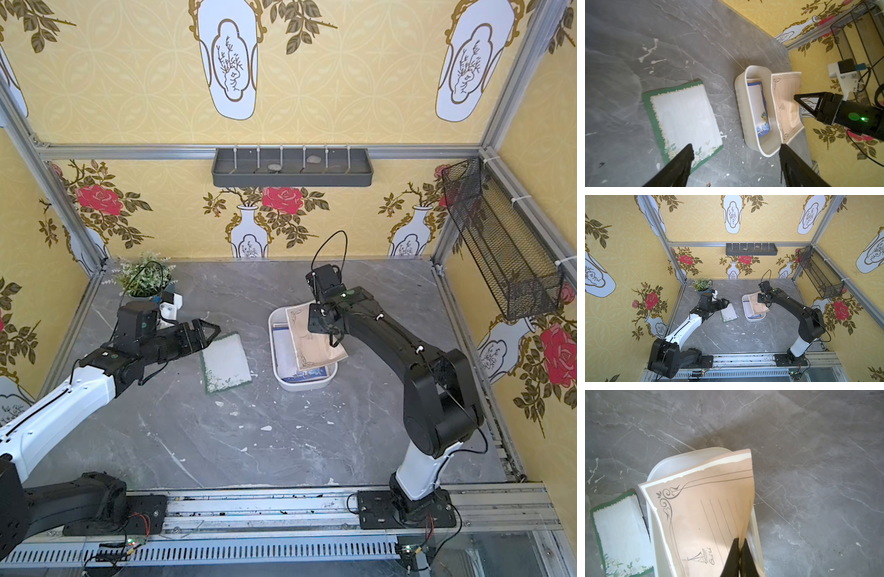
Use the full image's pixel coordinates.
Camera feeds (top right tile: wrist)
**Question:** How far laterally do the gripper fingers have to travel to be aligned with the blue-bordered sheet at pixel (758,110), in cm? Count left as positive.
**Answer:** -7.9

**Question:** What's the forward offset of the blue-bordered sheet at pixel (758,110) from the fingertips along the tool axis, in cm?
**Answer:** 23.1

